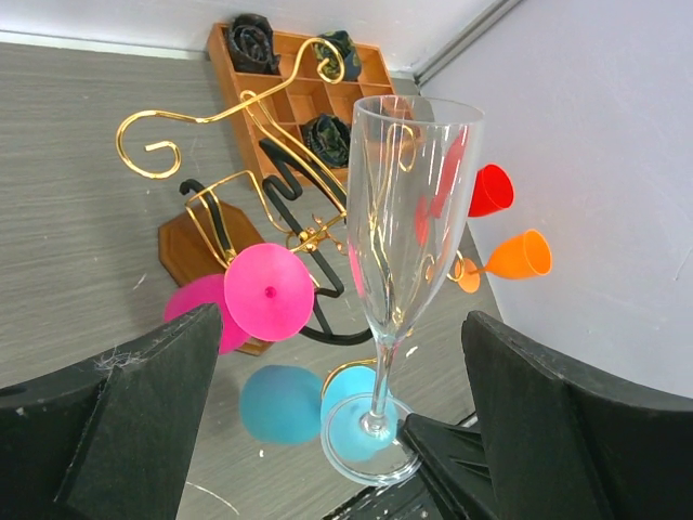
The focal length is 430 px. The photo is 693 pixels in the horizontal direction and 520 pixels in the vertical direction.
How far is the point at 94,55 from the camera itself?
1.881ft

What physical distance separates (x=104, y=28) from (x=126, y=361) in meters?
0.658

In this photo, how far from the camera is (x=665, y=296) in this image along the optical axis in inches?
28.65

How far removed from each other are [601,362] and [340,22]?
81.4 centimetres

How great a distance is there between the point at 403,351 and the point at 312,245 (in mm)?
372

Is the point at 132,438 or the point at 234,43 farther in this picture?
the point at 234,43

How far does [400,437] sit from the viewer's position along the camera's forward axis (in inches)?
10.90

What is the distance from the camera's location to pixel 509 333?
114 millimetres

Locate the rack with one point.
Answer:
(247,105)

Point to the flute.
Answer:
[406,217]

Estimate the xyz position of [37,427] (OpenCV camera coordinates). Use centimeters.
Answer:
(-4.4, 2.4, 6.0)

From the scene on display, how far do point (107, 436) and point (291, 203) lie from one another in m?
0.625

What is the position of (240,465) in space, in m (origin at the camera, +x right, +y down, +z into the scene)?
(-0.135, 0.258, 0.534)

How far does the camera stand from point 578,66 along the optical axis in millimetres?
756

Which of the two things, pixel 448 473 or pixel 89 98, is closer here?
pixel 448 473

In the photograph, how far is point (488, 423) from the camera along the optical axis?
4.74 inches

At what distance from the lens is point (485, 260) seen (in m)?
0.936

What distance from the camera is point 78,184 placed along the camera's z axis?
518 millimetres

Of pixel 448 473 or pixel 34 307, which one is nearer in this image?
pixel 448 473
